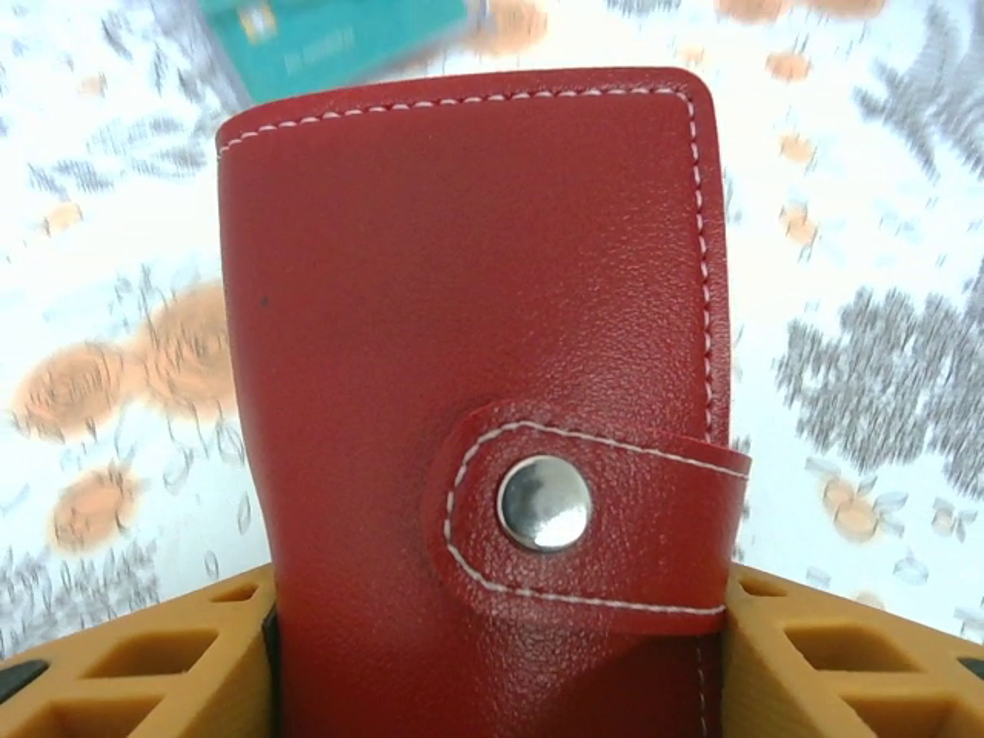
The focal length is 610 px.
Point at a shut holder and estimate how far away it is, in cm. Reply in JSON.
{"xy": [462, 339], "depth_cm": 6.6}
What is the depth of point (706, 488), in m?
0.067
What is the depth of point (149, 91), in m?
0.232
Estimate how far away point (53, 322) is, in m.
0.191
